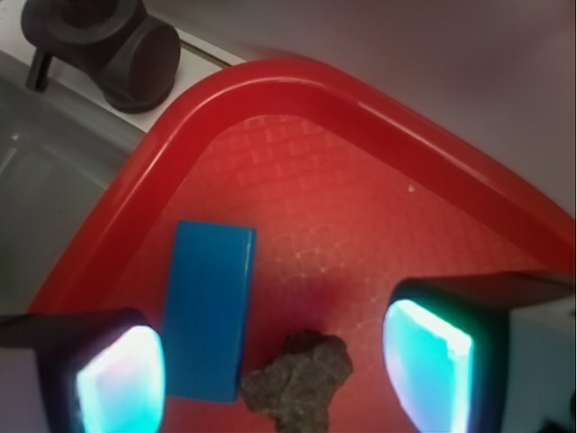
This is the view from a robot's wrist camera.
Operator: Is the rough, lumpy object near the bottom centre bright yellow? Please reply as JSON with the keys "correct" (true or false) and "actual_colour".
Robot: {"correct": false, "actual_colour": "greyish brown"}
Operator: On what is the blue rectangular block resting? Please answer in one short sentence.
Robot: The blue rectangular block is resting on the red tray.
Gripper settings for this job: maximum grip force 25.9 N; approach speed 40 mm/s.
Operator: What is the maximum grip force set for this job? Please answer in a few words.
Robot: 25.9 N
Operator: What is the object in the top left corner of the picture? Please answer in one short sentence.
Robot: It is a dark grey fitting with rounded, cylindrical parts.
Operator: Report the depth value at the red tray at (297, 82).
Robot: Roughly 12.8 centimeters.
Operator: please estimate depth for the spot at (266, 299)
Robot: About 12.7 centimeters.
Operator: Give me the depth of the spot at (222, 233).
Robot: That's 12.0 centimeters.
